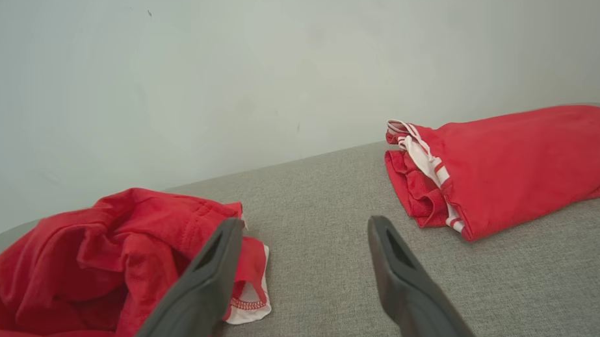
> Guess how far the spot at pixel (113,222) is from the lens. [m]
0.173 m
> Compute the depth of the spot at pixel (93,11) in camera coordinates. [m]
0.531 m
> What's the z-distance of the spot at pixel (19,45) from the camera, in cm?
56.5 cm
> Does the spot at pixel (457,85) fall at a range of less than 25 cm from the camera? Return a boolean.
false
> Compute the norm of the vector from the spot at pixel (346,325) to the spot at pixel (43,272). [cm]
16.7 cm
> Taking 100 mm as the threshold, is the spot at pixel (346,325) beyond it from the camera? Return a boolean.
true
